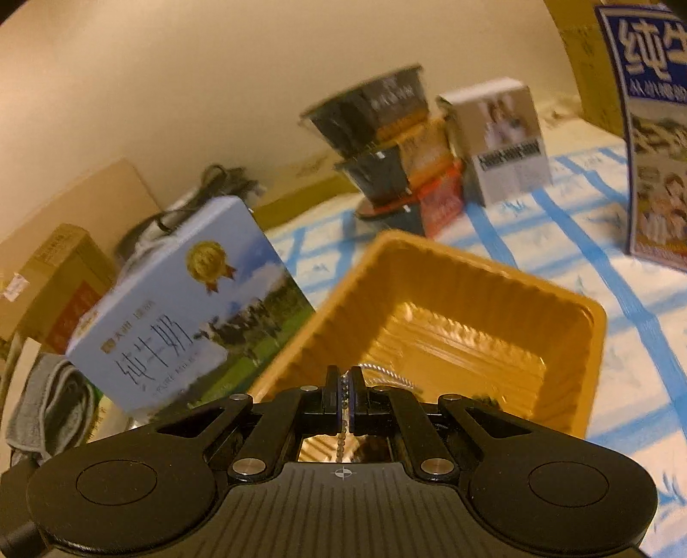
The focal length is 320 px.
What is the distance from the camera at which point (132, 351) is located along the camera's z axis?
0.29 meters

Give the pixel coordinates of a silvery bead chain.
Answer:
(342,423)

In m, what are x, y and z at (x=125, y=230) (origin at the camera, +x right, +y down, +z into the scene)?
(-0.840, -0.256, 1.024)

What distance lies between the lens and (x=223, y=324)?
34.8cm

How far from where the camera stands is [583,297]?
199 mm

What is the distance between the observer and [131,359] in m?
0.29

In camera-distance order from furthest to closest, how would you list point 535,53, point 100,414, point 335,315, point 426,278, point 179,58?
point 179,58, point 535,53, point 100,414, point 426,278, point 335,315

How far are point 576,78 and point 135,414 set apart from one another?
1112 millimetres

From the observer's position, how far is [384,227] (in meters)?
0.45

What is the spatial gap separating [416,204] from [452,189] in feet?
0.28

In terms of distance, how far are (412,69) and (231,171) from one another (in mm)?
835

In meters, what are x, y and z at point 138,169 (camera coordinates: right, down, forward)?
(-0.874, -0.546, 1.096)

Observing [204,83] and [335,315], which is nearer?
[335,315]

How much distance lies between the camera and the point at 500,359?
0.25m

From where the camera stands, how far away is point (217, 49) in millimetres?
797

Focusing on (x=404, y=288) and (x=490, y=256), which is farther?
(x=490, y=256)

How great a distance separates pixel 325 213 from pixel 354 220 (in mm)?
106

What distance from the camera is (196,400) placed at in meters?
0.35
